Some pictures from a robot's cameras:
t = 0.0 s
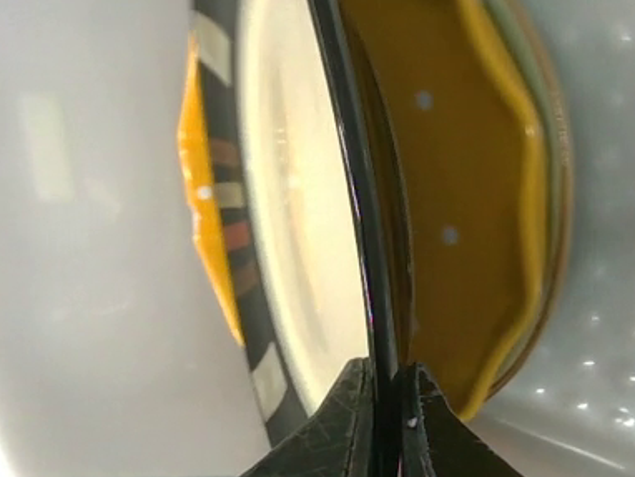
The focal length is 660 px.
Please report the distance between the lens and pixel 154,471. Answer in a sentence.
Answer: It's 27.9 cm away.
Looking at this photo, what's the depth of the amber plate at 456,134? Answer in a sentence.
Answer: It's roughly 19.5 cm from the lens.
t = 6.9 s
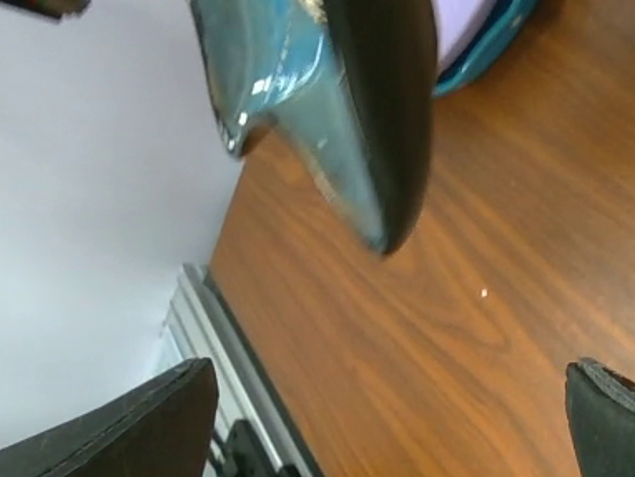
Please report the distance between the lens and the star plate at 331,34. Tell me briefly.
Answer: Estimated at 13.8 cm.
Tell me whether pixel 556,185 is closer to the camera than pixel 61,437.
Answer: no
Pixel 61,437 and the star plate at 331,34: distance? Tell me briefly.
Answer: Just about 9.1 cm.
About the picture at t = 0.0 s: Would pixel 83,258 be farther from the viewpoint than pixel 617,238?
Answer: yes
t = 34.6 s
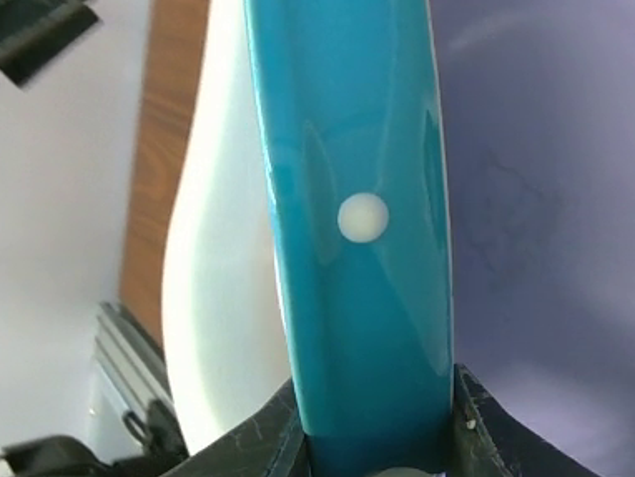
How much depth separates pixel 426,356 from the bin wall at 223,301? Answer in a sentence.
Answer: The gap is 17.6 cm.
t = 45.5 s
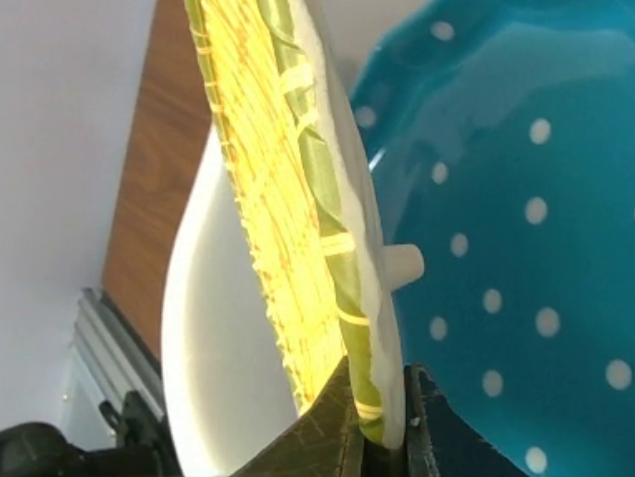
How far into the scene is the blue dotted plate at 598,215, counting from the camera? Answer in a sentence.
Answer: I'd say 16.4 cm.
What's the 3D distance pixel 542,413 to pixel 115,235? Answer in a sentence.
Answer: That's roughly 65.2 cm.
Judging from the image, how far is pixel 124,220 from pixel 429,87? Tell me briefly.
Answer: Roughly 57.0 cm.
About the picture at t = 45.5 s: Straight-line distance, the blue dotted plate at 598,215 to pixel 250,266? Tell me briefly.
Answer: Looks like 15.9 cm.
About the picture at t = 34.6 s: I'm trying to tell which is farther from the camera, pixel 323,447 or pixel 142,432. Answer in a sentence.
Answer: My answer is pixel 142,432.
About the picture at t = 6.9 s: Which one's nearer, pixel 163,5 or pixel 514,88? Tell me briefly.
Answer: pixel 514,88
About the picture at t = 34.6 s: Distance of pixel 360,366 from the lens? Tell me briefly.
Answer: Approximately 10.3 cm.
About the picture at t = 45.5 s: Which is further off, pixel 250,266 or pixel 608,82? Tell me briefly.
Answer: Looks like pixel 250,266.
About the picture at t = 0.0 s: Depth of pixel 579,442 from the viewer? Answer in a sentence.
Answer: It's about 22.7 cm away.
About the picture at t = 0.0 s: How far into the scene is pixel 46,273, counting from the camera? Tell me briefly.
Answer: 30.0 cm.
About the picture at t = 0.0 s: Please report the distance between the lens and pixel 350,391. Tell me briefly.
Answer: 11.8 cm or so.
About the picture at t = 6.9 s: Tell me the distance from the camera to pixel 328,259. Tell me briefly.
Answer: 48.4 cm or so.
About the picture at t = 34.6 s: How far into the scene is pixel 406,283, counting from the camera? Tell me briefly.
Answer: Looks like 10.0 cm.
